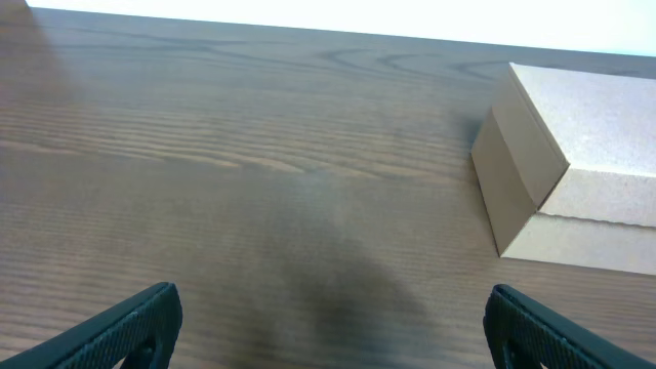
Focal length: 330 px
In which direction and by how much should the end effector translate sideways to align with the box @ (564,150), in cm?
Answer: right 14.2 centimetres
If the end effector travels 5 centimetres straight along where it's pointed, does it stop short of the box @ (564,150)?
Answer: yes
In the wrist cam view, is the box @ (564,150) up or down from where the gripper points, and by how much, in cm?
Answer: up 0.3 centimetres
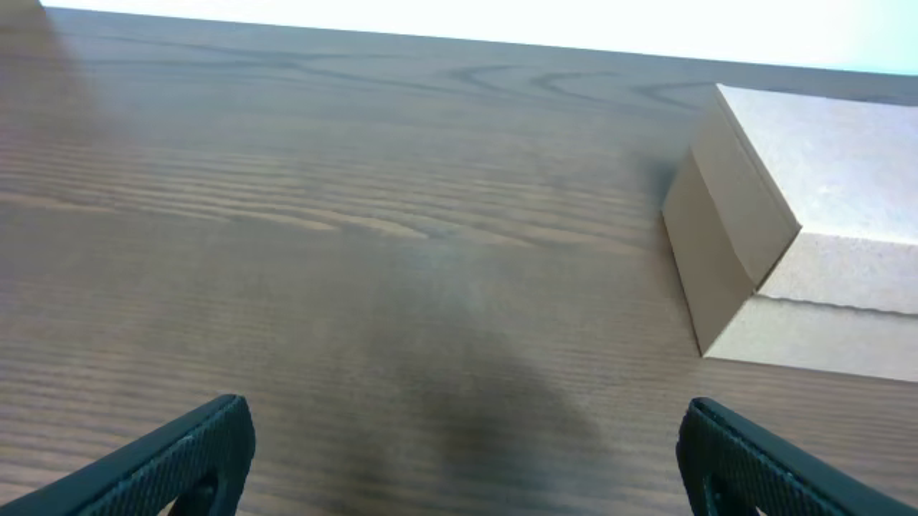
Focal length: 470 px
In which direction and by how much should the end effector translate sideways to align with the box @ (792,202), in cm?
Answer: right 14.5 centimetres
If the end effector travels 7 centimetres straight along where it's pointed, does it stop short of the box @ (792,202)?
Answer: yes
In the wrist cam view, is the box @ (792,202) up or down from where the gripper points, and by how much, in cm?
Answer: up 0.5 centimetres
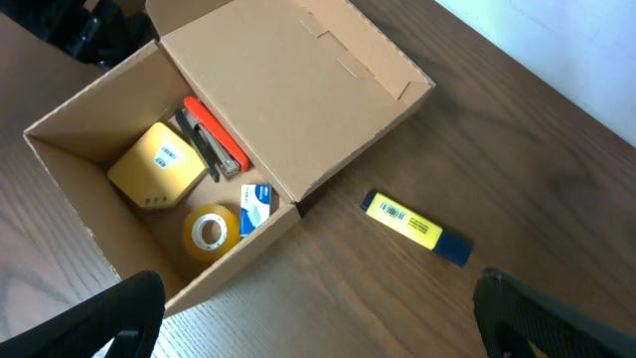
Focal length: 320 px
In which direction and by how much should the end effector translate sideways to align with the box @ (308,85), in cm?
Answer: left 0.7 centimetres
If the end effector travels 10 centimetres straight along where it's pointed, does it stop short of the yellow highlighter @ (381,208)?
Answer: yes
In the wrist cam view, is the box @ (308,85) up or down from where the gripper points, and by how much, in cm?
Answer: up 2.8 centimetres
